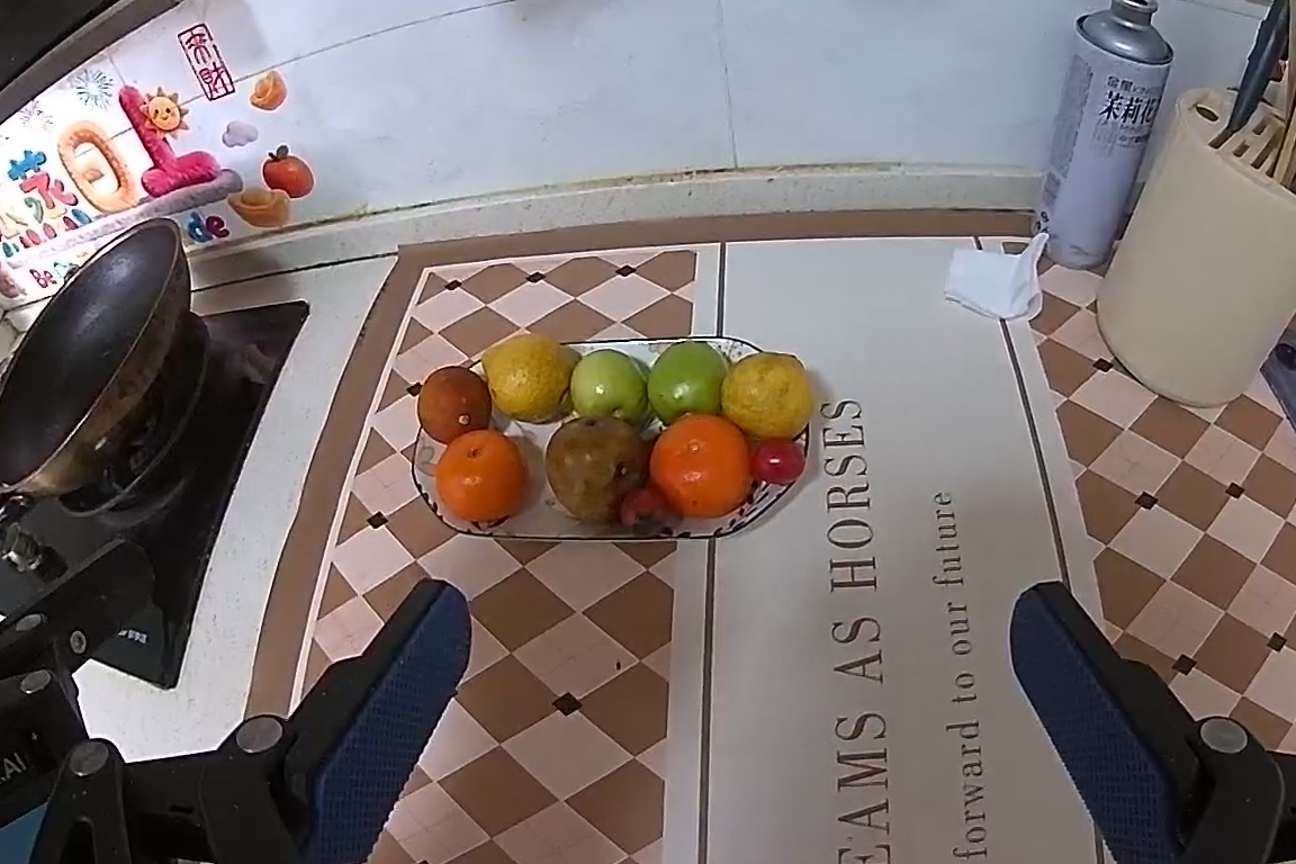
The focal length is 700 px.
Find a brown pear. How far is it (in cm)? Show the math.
Location: (597, 468)
Edges: (595, 419), (595, 523)
Apparent size = 523 - 419 = 104 px
Physical size ≈ 6.3 cm
Depth = focal length · physical size / apparent size = 700 · 6.3 / 104 = 42.4 cm
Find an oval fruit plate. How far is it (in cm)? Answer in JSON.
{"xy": [564, 527], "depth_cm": 43.8}
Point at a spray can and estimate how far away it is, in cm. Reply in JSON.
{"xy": [1104, 131], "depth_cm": 44.4}
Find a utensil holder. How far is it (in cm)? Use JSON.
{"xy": [1211, 260], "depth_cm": 37.4}
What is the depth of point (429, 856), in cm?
31.6
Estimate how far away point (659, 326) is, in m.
0.548
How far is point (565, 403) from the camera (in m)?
0.474
